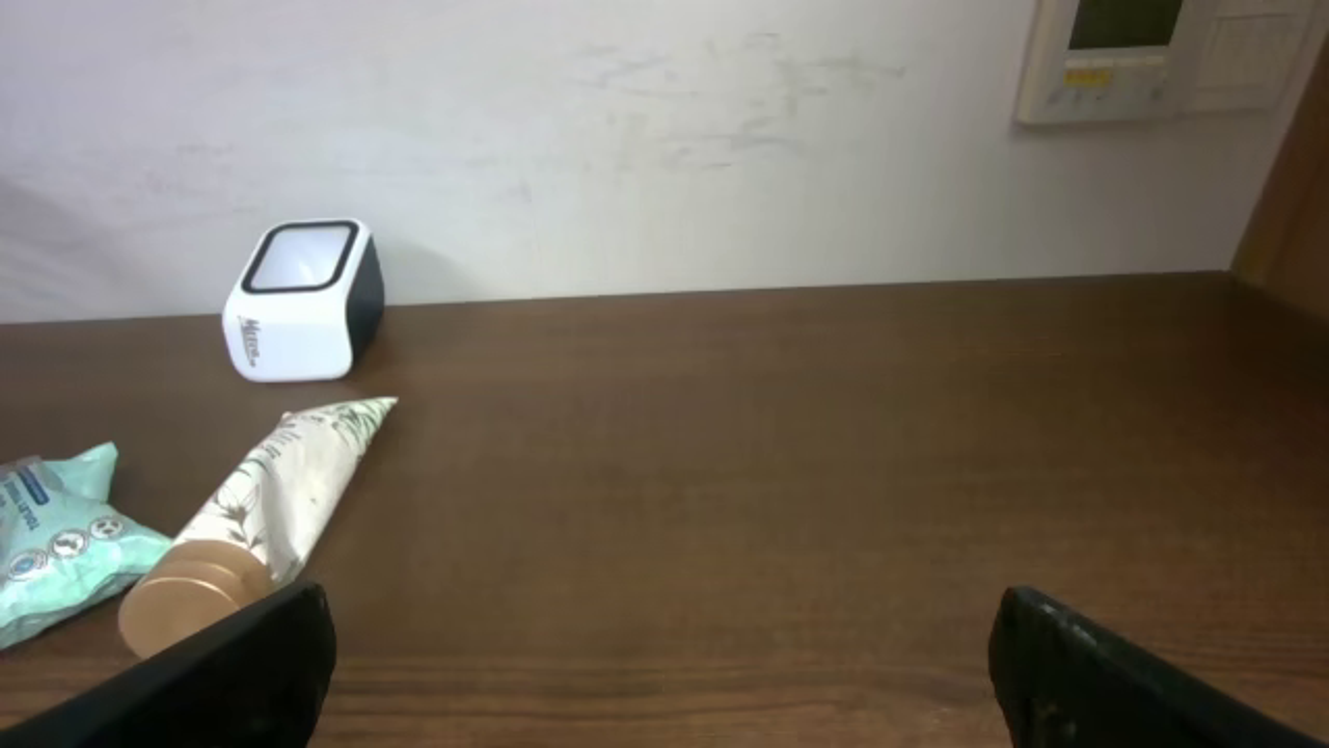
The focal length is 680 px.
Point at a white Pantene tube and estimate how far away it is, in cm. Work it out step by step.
Position in the image: (241, 549)
Endpoints: (221, 487), (304, 560)
Size in the image = √((304 − 221)² + (560 − 487)²) = 111 px
Physical size ≈ 5.3 cm
Distance from the camera = focal length × physical size ÷ size in the image = 680 × 5.3 ÷ 111 = 32.5 cm
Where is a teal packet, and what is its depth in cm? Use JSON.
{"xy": [75, 549], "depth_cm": 30.0}
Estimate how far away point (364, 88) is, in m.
0.539
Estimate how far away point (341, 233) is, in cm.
53.7
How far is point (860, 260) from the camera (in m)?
0.628
